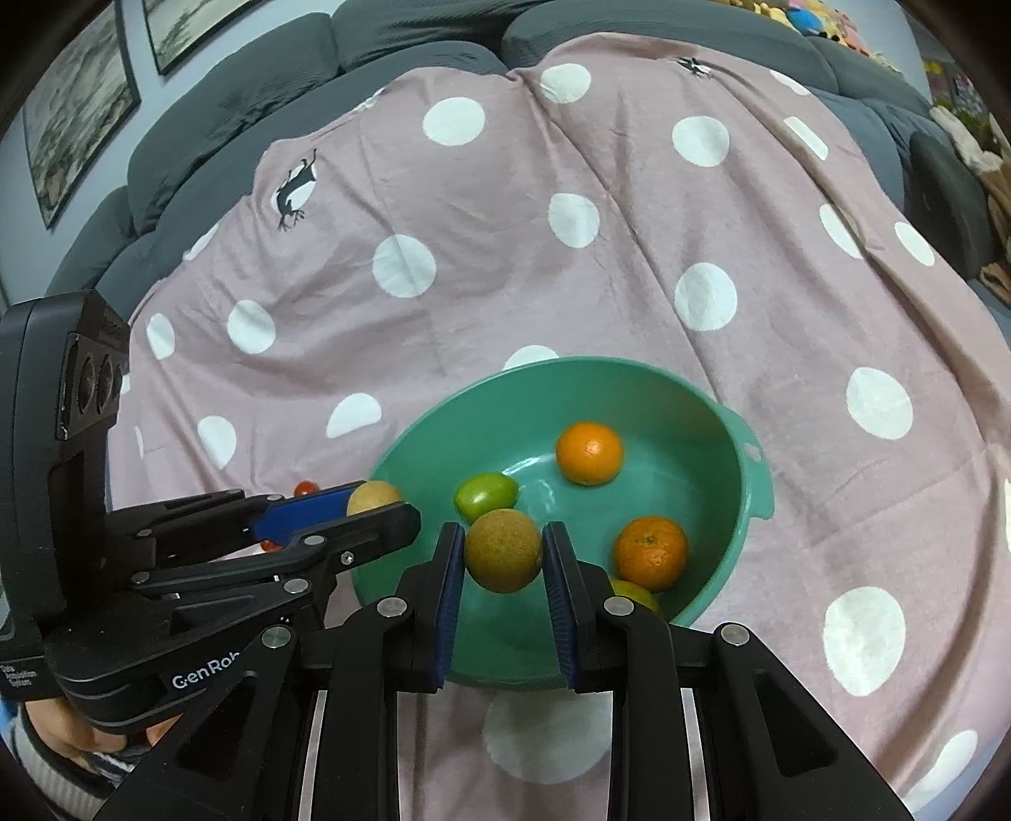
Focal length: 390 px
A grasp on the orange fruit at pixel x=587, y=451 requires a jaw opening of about 44 mm.
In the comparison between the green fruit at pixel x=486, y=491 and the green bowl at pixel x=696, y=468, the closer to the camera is the green bowl.
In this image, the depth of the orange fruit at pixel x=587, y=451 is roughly 244 mm.
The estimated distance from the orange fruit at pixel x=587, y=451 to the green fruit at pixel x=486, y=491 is 73 mm.
